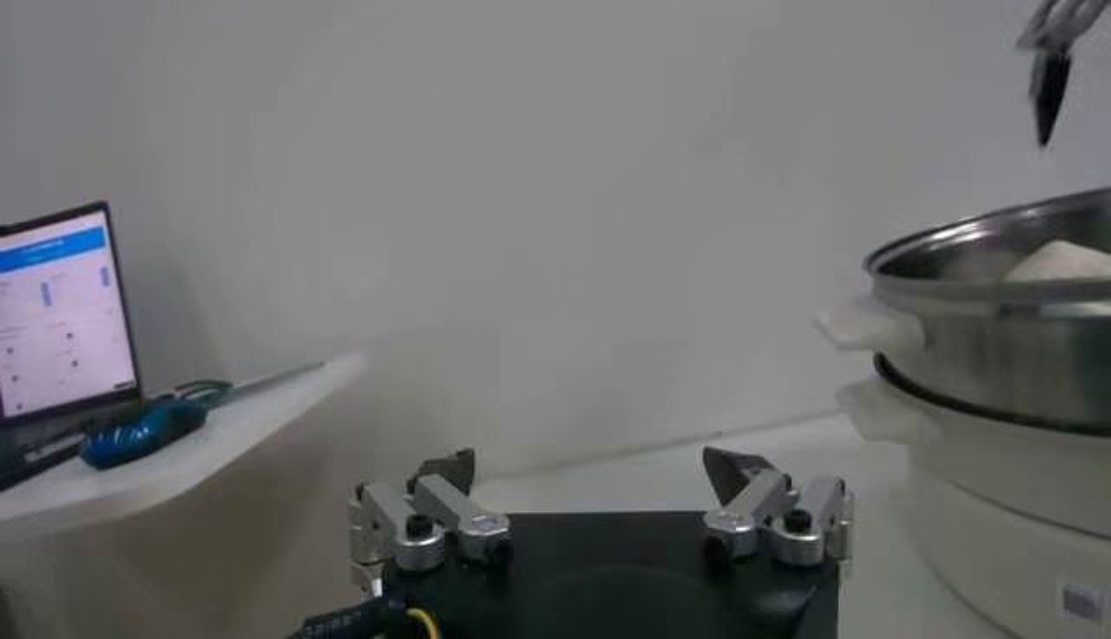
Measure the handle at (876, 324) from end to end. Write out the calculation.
Physical span ≈ 6.3 cm
Opposite edges: (816, 324), (920, 324)
Span in the image = 920 − 816 = 104 px
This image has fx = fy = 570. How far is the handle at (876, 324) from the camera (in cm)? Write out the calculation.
Depth = focal length × physical span ÷ span in the image = 570 × 6.3 ÷ 104 = 34.5 cm
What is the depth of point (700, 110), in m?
0.625
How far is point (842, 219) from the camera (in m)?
0.630
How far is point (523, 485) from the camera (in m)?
0.697
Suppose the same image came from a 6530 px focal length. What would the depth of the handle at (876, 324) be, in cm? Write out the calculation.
Depth = focal length × physical span ÷ span in the image = 6530 × 6.3 ÷ 104 = 395.6 cm
